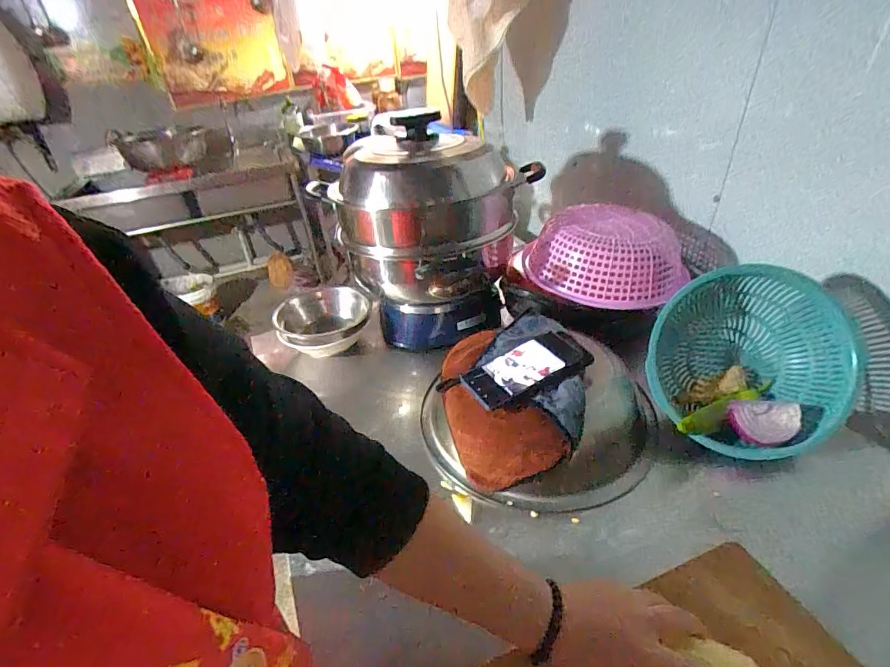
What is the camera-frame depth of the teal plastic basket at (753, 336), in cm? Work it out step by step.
Opposite edges: (644, 364), (865, 365)
True size across the line of sight ≈ 33.8 cm
Apparent size = √((865 − 644)² + (365 − 364)²) = 221 px
Focal length ≈ 440 px
Depth = focal length × true size ÷ apparent size = 440 × 33.8 ÷ 221 = 67.3 cm
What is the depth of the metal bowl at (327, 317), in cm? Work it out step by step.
Opposite edges: (271, 318), (369, 318)
True size across the line of sight ≈ 20.6 cm
Apparent size = 369 − 271 = 98 px
Depth = focal length × true size ÷ apparent size = 440 × 20.6 ÷ 98 = 92.5 cm
